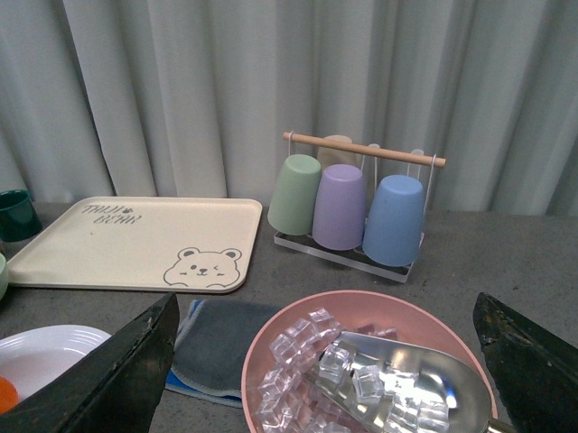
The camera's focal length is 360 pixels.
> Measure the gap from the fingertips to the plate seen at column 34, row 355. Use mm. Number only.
444
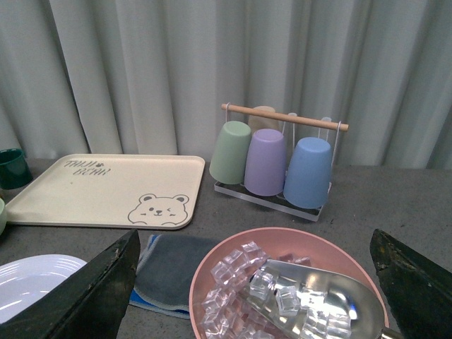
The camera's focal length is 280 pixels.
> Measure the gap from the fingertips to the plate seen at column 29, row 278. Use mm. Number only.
443
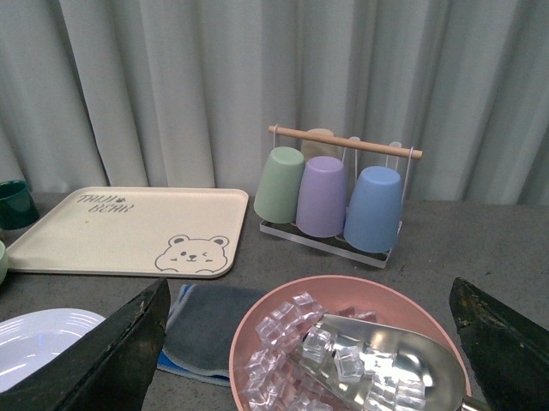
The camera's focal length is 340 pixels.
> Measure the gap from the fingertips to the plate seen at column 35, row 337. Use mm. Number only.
443
